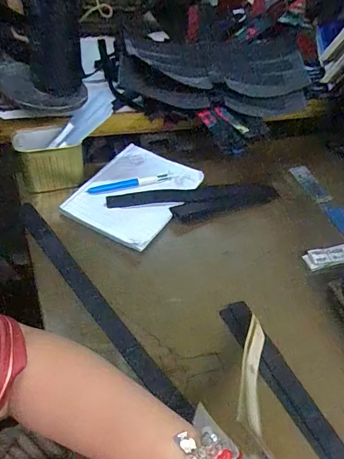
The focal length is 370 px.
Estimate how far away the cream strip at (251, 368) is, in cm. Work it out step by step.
Edges: (253, 313), (249, 431)
Physical span: about 12.9 cm
Apparent span = sqrt((253 - 249)^2 + (431 - 313)^2) = 118 px
Depth = focal length * physical span / apparent span = 370 * 12.9 / 118 = 40.4 cm
